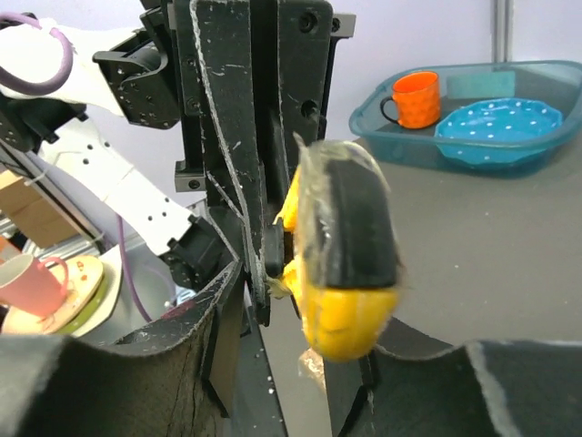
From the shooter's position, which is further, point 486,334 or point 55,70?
point 486,334

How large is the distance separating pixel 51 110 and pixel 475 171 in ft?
2.026

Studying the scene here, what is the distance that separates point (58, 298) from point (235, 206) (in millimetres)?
665

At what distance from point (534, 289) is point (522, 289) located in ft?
0.041

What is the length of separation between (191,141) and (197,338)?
0.133m

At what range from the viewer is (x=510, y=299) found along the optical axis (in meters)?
0.425

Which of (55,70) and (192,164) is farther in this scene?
(55,70)

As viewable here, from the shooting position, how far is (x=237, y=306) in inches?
4.66

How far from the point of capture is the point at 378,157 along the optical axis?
0.705 m

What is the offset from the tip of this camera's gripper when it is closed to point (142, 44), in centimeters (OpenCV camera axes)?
(-11.1, -15.7, 12.3)

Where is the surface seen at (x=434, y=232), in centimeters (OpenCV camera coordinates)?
(21.7, 1.7, 53.8)

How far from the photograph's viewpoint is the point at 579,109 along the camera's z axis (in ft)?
1.619

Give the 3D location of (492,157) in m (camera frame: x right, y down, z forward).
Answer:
(0.309, -0.098, 0.543)

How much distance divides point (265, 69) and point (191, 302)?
0.100 m

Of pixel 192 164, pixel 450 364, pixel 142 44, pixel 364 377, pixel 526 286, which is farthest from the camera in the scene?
pixel 526 286

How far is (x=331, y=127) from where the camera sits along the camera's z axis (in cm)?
81.3

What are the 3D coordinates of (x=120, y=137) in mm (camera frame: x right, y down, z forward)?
(-341, -167, 709)

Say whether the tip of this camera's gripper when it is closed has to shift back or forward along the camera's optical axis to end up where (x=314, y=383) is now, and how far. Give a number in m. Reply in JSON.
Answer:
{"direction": "forward", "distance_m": 0.287}

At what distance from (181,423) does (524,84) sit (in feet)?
2.555

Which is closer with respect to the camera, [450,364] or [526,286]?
[450,364]

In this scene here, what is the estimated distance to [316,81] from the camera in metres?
0.144

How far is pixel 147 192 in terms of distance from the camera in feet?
1.551

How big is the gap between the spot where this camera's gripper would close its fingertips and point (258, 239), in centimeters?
2.1

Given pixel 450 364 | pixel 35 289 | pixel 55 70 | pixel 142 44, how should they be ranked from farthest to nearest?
pixel 35 289, pixel 55 70, pixel 142 44, pixel 450 364

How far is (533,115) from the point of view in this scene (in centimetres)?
62.4

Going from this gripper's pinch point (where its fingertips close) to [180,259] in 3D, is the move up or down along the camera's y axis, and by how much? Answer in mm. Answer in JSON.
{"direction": "down", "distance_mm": 32}

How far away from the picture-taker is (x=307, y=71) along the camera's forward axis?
0.467 ft
